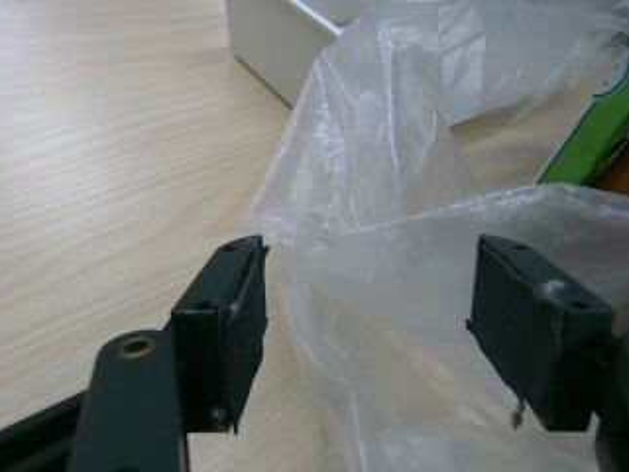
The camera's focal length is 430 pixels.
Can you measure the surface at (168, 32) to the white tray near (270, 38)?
I get 13.5cm.

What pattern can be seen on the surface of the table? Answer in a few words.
light wood grain

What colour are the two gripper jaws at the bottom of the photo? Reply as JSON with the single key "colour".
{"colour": "black"}

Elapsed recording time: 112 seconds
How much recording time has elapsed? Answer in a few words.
112 seconds

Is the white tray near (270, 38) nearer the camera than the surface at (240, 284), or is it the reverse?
It's the surface at (240, 284).

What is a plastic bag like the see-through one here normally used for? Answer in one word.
carrying

